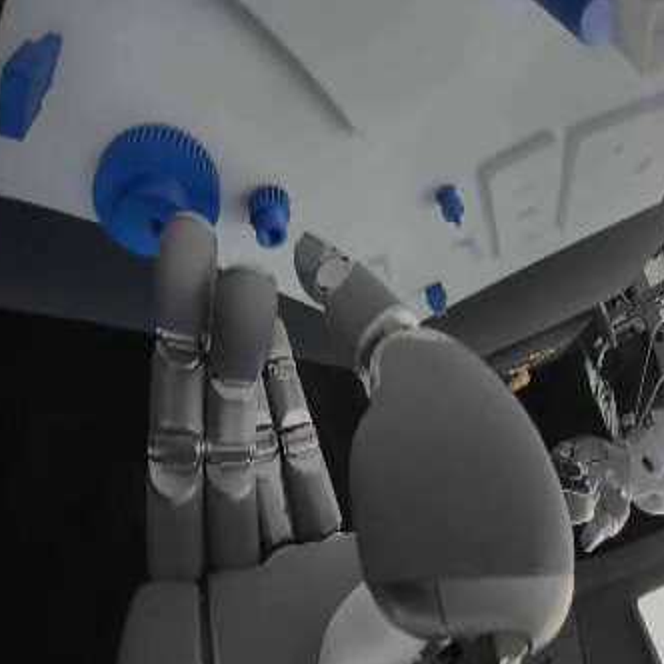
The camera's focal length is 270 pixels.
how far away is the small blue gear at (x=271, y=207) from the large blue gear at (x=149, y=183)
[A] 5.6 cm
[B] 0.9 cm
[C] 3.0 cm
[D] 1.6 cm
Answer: A
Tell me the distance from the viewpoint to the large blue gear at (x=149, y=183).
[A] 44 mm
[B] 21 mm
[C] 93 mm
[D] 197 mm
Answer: C
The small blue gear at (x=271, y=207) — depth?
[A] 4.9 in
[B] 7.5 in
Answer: A
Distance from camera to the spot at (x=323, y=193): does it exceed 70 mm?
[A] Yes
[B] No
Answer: A
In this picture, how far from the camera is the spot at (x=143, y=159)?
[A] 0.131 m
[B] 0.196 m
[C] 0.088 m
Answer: C
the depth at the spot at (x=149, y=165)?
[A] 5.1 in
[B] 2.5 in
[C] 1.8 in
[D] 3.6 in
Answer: D
